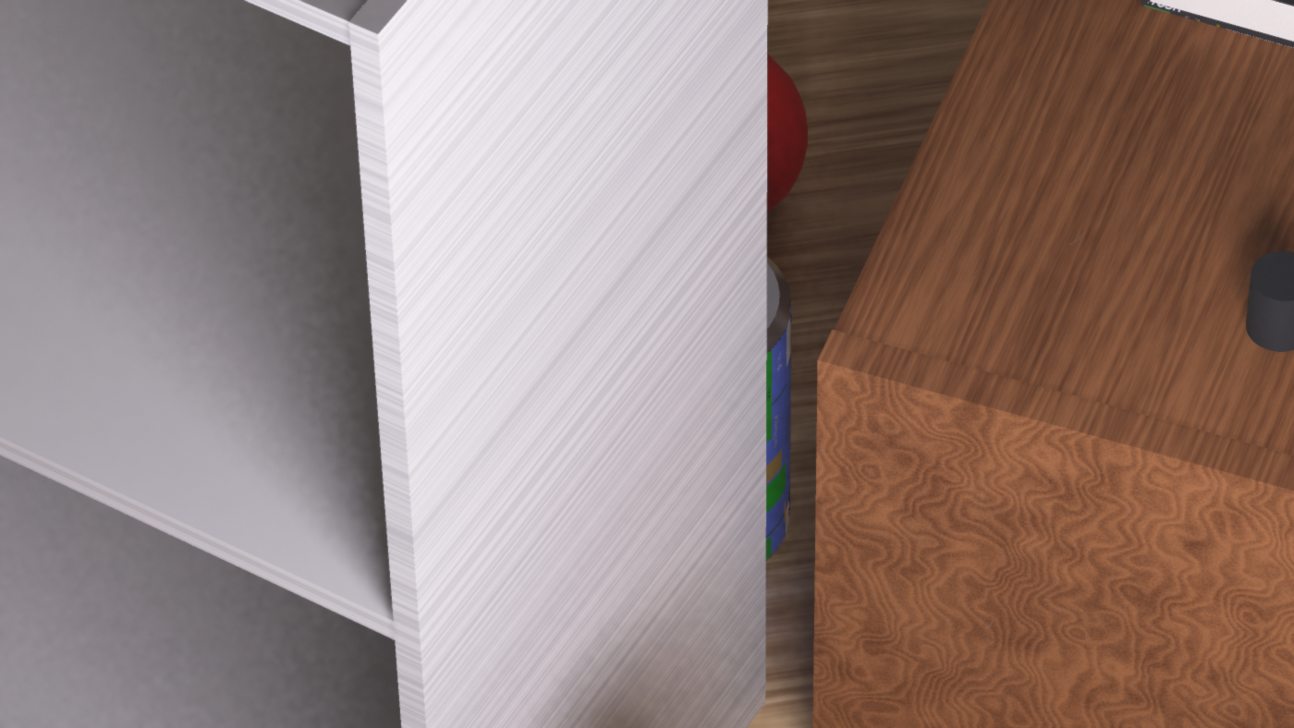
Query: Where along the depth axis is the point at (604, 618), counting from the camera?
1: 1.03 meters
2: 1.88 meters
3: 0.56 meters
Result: 2
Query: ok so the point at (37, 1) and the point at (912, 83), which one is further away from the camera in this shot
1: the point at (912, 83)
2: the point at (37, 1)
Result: 1
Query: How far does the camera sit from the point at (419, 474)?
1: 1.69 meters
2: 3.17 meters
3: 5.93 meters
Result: 1
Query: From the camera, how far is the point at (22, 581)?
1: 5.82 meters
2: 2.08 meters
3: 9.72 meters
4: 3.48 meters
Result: 2
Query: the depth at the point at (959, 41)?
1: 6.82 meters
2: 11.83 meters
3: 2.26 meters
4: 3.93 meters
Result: 3
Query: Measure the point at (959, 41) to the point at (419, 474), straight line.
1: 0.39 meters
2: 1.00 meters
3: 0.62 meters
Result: 3
